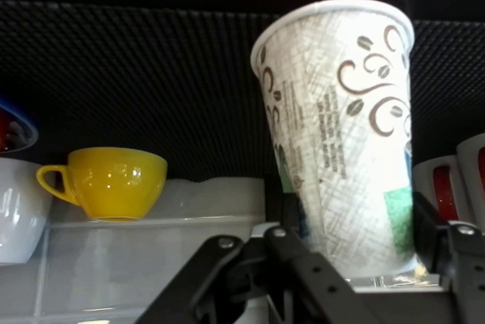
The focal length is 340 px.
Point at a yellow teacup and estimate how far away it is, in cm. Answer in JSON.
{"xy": [118, 182], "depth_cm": 32.1}
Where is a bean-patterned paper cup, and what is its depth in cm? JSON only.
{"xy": [339, 126], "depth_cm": 13.3}
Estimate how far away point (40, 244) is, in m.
0.40
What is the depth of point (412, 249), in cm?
14.0
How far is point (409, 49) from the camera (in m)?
0.16
